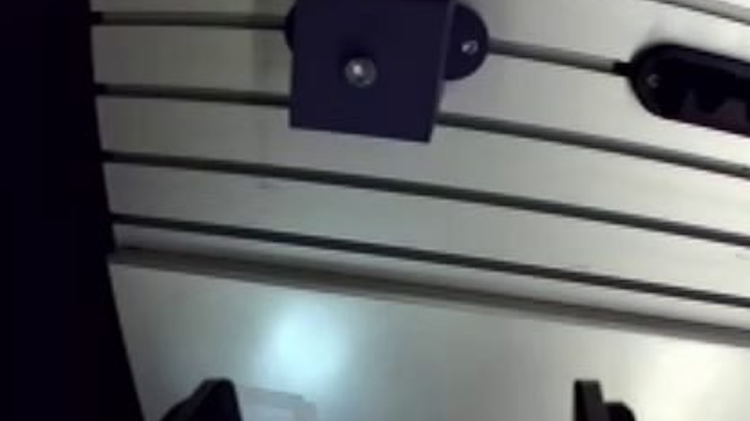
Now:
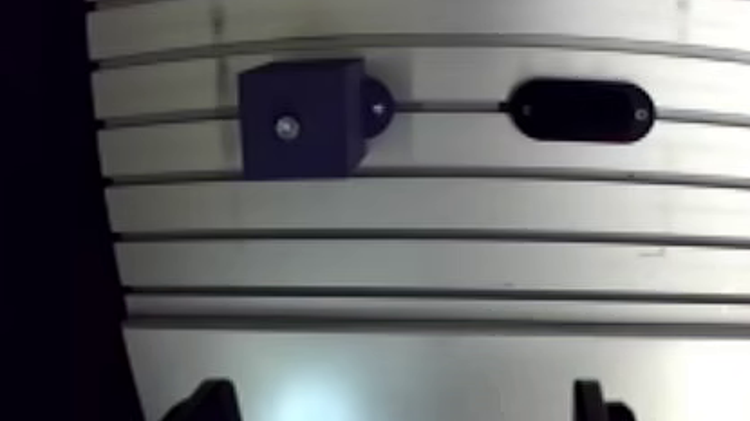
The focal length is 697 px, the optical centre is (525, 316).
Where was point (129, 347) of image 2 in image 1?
[115, 284]
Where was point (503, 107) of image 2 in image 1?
[620, 69]
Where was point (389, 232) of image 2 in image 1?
[452, 190]
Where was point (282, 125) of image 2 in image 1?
[354, 67]
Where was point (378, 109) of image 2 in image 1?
[469, 47]
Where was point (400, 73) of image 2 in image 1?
[499, 4]
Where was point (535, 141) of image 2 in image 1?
[650, 116]
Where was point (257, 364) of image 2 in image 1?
[267, 317]
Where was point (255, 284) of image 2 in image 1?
[276, 229]
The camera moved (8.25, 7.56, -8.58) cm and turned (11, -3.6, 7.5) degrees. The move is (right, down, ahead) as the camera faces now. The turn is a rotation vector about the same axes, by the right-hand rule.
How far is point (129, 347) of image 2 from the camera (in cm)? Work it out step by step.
Match in image 1: (115, 284)
Lens distortion: too large to triangulate
Depth by eye ≈ 55.0 cm
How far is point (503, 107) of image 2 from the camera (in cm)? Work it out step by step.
Match in image 1: (620, 69)
Lens distortion: too large to triangulate
Depth by eye ≈ 49.6 cm
